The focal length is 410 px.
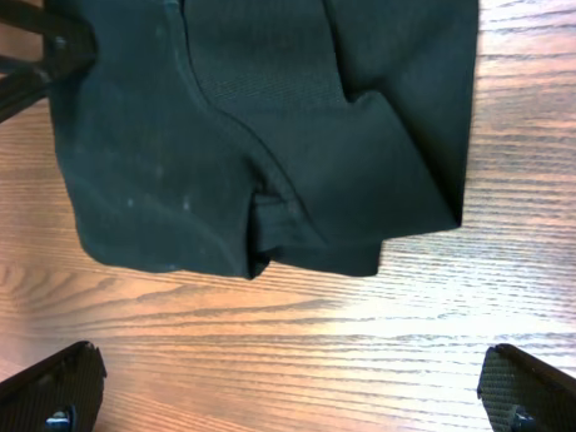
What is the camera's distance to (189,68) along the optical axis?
0.218m

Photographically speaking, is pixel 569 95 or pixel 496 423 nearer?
pixel 496 423

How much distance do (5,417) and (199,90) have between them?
7.30 inches

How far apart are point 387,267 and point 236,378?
0.154 m

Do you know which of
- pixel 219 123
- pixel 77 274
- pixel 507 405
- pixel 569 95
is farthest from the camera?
pixel 77 274

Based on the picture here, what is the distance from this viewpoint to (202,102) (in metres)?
0.223

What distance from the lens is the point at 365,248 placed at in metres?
0.220

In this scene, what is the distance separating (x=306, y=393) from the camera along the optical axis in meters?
0.276

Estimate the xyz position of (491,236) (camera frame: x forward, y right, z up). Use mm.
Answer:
(192, 97, -10)

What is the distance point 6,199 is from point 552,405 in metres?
0.407

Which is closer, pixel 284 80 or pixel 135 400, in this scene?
pixel 284 80

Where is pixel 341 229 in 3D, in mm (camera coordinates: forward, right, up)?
(216, 28, -7)

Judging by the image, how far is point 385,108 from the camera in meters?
0.185

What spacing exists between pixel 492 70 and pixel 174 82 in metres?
0.160

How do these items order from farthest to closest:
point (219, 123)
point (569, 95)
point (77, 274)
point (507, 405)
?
point (77, 274) → point (219, 123) → point (569, 95) → point (507, 405)

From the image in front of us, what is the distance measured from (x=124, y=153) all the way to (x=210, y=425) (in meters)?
0.229

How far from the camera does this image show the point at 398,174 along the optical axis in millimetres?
193

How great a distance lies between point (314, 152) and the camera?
0.206 metres

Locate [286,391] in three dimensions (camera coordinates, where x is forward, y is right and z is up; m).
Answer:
(0.283, -0.001, -0.122)

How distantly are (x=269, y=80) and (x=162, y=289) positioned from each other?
0.592 feet

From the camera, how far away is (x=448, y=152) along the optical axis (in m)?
0.186

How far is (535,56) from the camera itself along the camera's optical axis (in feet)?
0.533
